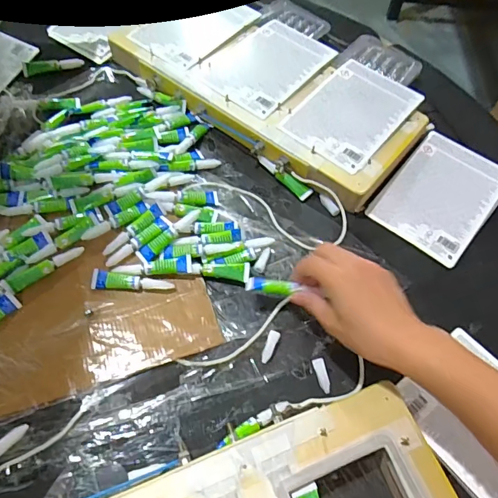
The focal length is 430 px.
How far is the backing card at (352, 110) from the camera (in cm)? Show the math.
Edge pixels: (383, 75), (314, 152)
Actual span ~ 13.2 cm
Span in pixels = sqrt((383 - 314)**2 + (152 - 75)**2) = 103 px
Distance from the camera = focal length * actual span / span in pixels = 430 * 13.2 / 103 = 55.1 cm
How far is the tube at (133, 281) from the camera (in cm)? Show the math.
Edge pixels: (90, 282), (174, 285)
Actual span ~ 8.6 cm
Span in pixels = sqrt((174 - 90)**2 + (285 - 282)**2) = 84 px
Distance from the camera = focal length * actual span / span in pixels = 430 * 8.6 / 84 = 44.0 cm
